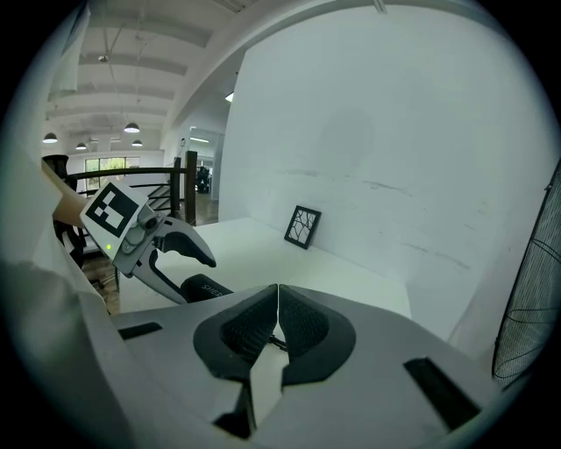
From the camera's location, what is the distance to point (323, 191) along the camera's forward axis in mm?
478

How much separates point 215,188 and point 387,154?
5064mm

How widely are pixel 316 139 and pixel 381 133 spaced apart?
23.5 centimetres

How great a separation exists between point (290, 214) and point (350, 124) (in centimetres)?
42.9

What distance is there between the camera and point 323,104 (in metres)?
0.410

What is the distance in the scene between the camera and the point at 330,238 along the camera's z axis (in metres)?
0.486

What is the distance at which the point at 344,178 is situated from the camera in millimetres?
423

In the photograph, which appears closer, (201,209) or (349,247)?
(349,247)

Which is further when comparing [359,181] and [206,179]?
[206,179]

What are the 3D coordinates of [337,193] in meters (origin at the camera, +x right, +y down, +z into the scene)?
(0.207, -0.100, 0.446)

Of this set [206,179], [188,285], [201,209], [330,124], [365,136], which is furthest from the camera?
[206,179]

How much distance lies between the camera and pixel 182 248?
20.2cm

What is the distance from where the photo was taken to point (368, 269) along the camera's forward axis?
15.86 inches

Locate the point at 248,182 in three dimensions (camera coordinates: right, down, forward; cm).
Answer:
(-18.5, -22.4, 74.3)

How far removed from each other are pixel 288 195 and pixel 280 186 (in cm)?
6.8

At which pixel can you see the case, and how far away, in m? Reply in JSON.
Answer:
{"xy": [206, 288], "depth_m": 0.187}

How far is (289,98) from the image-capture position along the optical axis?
1.611 feet

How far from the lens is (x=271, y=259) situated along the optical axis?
41.1cm
